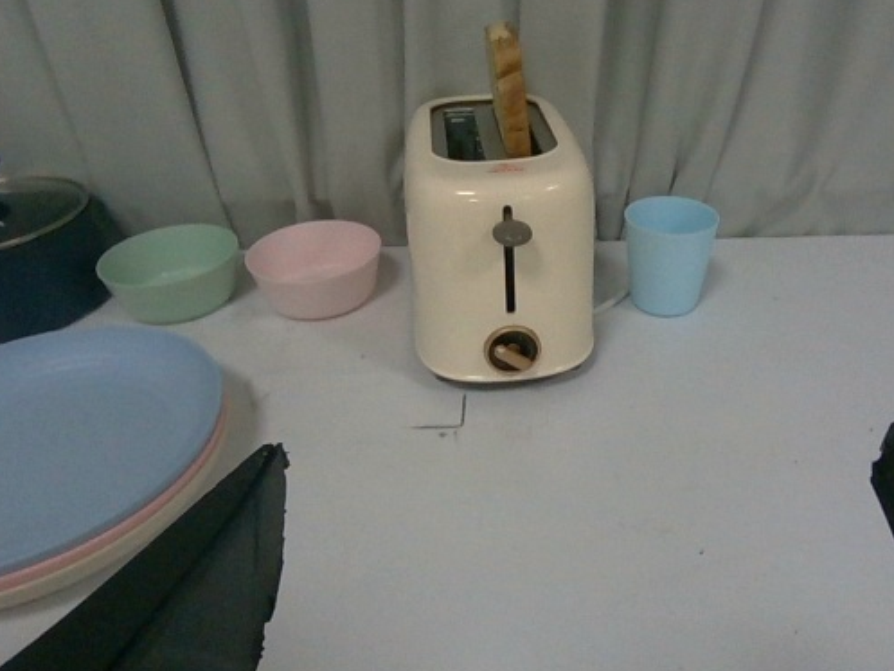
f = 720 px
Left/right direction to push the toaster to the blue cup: right.
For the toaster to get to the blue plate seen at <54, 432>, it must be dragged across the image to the left.
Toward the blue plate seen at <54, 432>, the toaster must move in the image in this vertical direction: down.
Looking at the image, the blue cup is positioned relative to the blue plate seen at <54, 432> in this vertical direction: up.
